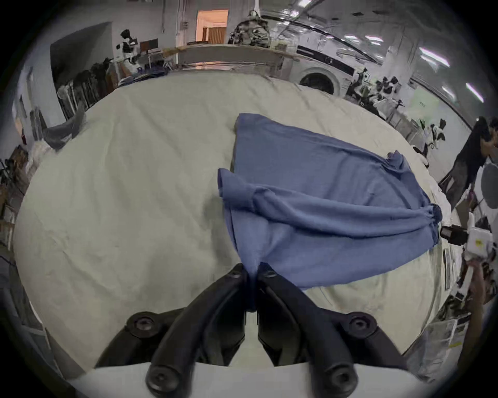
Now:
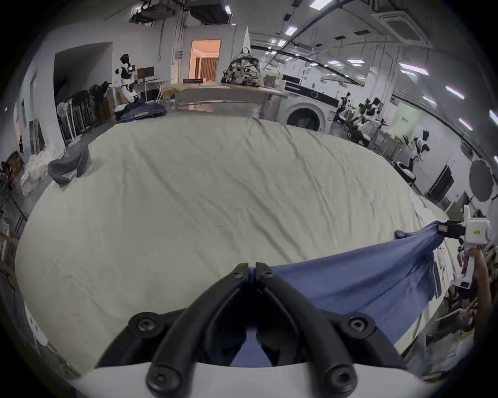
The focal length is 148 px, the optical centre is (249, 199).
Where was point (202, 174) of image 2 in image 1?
[200, 115]
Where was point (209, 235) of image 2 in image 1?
[199, 171]
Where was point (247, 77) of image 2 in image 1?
[255, 38]
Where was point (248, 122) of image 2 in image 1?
[255, 77]
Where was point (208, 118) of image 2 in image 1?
[213, 74]
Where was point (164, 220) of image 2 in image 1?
[150, 159]
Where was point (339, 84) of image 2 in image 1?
[355, 60]
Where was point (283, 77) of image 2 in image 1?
[297, 47]
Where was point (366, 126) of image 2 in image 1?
[382, 104]
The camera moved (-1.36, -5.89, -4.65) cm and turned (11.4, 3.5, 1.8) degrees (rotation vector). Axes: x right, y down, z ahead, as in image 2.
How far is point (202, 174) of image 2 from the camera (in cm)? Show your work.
In image 1: (200, 115)
Lens distortion: too large to triangulate
Depth by eye: about 34.2 cm
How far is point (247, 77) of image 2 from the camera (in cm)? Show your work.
In image 1: (255, 38)
Lens distortion: too large to triangulate
Depth by eye: about 86.5 cm
